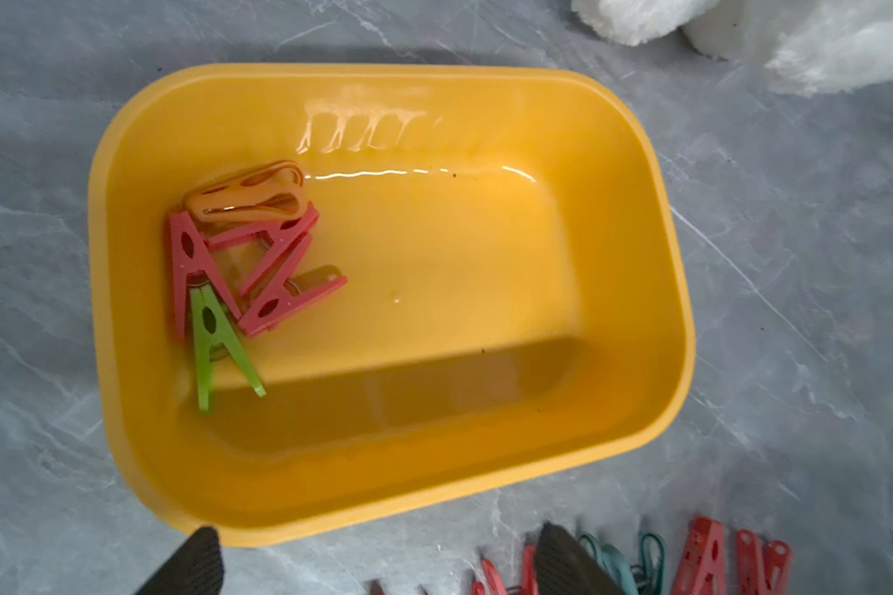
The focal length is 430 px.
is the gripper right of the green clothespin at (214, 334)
yes
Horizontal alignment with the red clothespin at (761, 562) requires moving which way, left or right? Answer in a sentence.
Relative to the gripper, the red clothespin at (761, 562) is on the right.
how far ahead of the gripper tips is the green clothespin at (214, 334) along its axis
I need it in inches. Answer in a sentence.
Along the tool axis, the green clothespin at (214, 334) sits beyond the tool tip by 4.3 in.
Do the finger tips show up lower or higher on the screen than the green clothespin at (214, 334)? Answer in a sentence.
In the photo, the finger tips appear lower than the green clothespin at (214, 334).
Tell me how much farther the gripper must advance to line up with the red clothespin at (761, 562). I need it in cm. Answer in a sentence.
To be level with the red clothespin at (761, 562), the gripper must still advance 10.2 cm.
